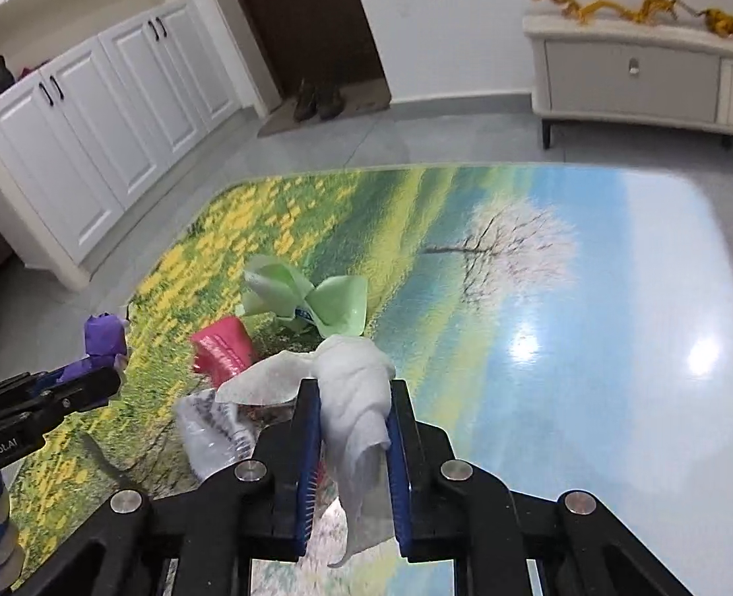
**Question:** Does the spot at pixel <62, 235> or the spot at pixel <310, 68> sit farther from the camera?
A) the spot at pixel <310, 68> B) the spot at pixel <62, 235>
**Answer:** A

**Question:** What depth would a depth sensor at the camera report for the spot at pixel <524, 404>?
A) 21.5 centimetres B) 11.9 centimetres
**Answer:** A

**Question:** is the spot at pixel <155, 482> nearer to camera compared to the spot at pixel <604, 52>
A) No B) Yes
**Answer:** B

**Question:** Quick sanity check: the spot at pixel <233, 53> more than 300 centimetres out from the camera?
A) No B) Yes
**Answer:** A

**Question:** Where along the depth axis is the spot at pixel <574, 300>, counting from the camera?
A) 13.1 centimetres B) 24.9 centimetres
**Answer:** B

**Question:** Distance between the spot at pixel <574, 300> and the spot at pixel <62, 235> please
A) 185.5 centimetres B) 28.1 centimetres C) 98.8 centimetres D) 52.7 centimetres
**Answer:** A

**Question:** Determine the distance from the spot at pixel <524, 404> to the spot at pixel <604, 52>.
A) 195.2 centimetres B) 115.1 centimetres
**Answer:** B

